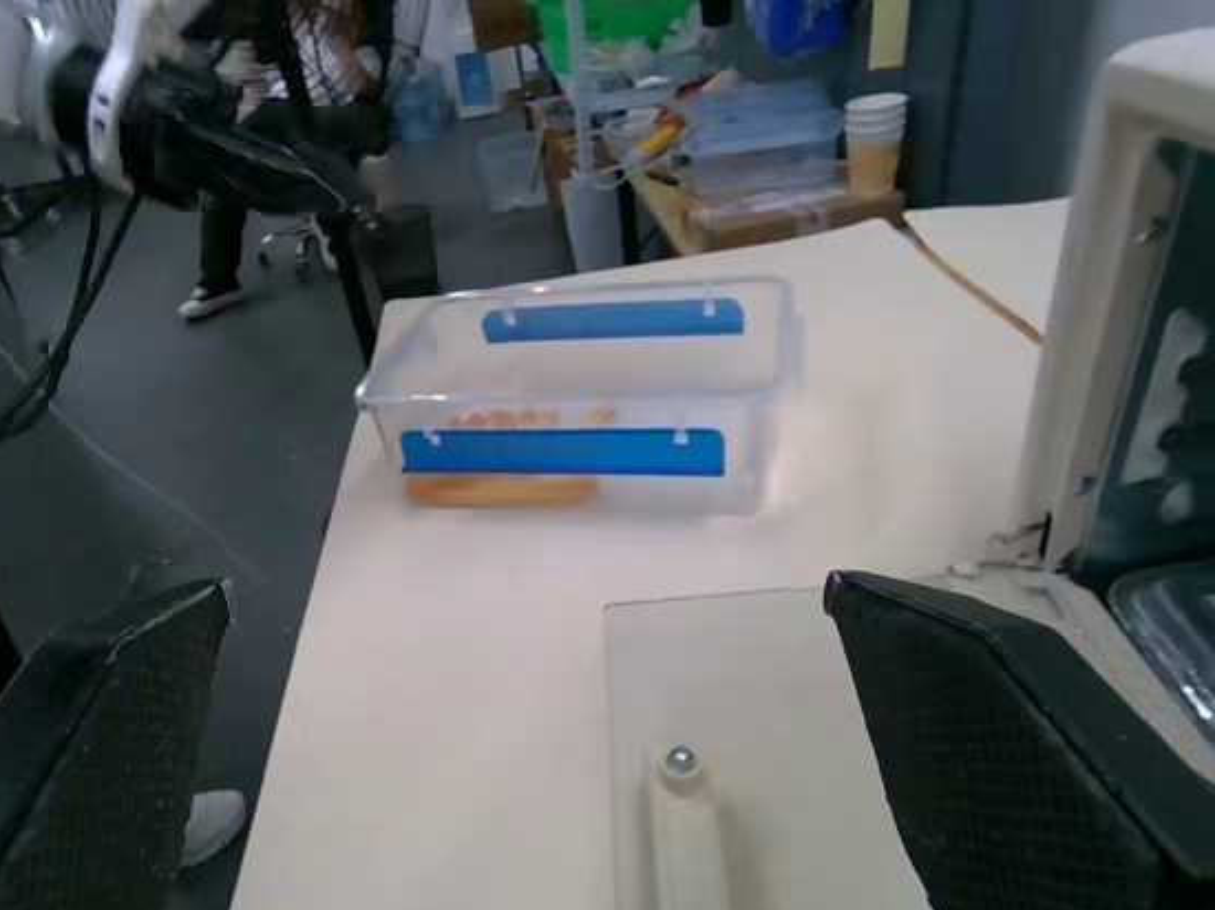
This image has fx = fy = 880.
1. Tell me the distance from the viewpoint to the container at (511, 420). Reply in plain English.
It's 39.3 cm away.
2. What's the actual width across the container at (511, 420)? Reply in plain English.
roughly 19.7 cm
